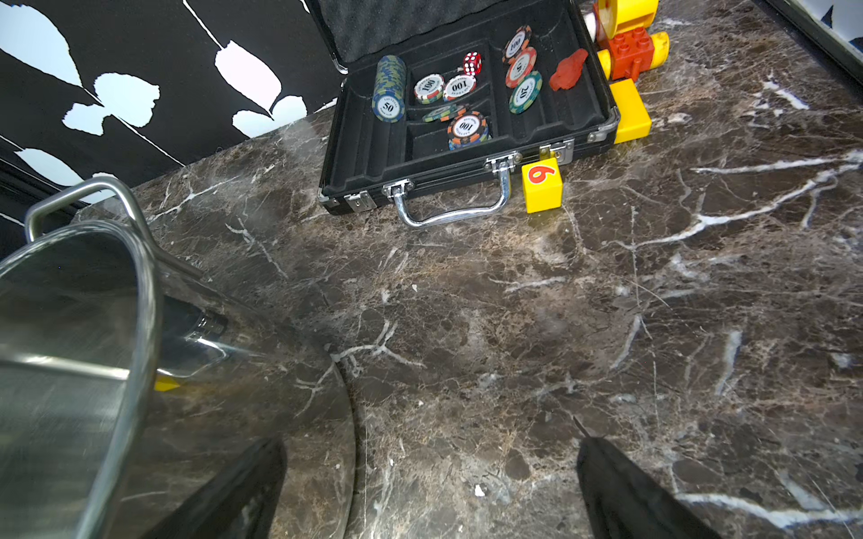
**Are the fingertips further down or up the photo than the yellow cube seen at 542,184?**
down

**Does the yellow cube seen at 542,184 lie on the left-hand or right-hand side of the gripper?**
right

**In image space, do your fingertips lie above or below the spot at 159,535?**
above

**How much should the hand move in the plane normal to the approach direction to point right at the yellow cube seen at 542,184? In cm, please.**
right by 8.9, then up by 4.2

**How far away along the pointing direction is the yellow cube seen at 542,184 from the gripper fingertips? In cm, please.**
18.4

